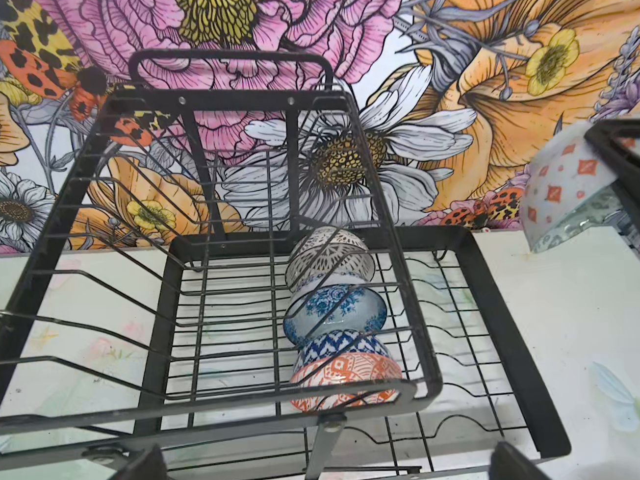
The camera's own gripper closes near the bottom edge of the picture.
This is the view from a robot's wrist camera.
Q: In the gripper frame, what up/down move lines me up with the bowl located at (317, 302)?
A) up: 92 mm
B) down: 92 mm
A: B
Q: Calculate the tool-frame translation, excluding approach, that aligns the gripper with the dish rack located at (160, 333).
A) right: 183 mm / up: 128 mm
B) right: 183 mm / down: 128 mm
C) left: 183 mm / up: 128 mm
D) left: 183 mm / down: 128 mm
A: D
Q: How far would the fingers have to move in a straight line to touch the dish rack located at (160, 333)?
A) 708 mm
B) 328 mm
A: B
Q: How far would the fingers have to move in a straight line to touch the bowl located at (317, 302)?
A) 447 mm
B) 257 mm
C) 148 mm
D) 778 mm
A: B
